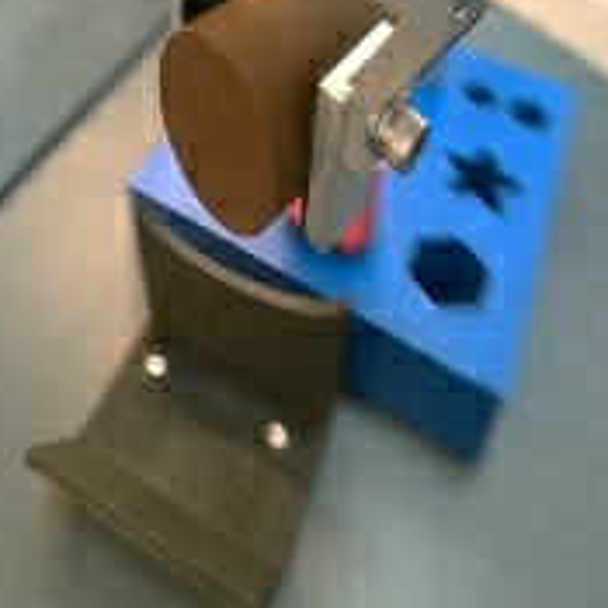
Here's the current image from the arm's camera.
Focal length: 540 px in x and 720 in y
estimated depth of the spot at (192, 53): 114 mm
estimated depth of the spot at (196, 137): 126 mm
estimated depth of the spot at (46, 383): 304 mm
